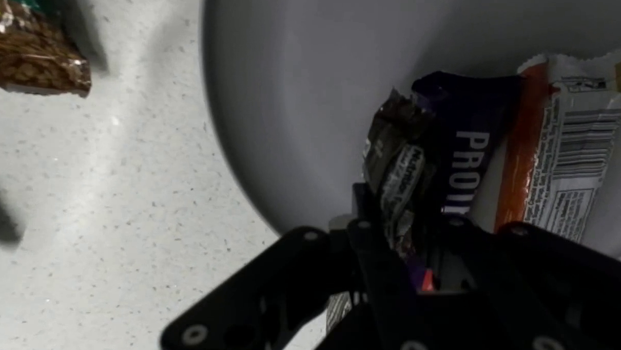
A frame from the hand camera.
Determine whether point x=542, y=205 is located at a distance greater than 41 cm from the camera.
no
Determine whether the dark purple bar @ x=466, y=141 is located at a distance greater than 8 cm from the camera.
yes
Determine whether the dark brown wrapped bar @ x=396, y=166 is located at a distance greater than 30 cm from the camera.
no
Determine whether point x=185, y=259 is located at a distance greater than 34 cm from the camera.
no
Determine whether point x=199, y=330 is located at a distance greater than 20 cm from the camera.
no
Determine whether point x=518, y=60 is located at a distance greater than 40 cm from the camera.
no
